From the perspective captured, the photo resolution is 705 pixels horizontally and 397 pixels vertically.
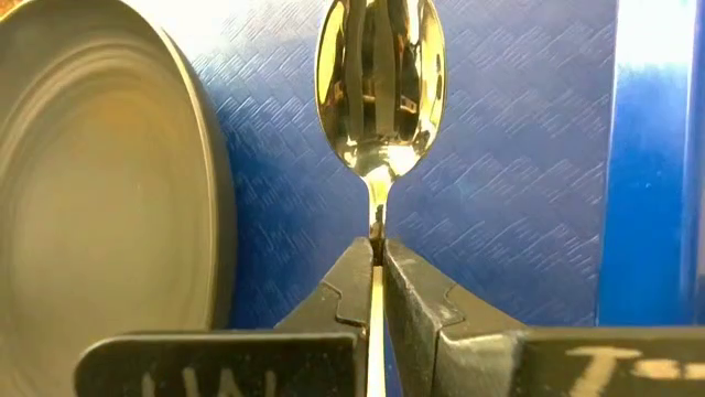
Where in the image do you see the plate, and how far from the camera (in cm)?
(100,188), 21.3 cm

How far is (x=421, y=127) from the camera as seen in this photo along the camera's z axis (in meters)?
0.100

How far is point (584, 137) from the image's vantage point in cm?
11.9

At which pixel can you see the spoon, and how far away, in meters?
(380, 88), 0.097 meters

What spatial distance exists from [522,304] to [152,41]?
21.9 centimetres

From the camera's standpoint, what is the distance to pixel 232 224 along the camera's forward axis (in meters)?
0.150

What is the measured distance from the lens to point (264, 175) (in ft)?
0.554

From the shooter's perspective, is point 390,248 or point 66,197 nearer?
point 390,248

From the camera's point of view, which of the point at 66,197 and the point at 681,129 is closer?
the point at 681,129

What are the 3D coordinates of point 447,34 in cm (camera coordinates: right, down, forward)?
(3.9, -6.5, 14.2)

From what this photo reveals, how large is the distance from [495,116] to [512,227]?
41mm

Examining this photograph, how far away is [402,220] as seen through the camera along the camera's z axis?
0.461ft

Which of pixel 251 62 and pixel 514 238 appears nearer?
pixel 514 238

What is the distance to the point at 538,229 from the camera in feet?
0.398

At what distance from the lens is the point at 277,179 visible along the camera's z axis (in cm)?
16.6

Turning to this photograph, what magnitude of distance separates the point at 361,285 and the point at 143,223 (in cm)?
16.6

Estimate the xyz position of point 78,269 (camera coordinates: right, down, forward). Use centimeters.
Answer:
(-16.4, 4.4, 21.4)

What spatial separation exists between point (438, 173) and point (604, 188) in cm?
5.3

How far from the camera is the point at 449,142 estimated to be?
0.137 metres
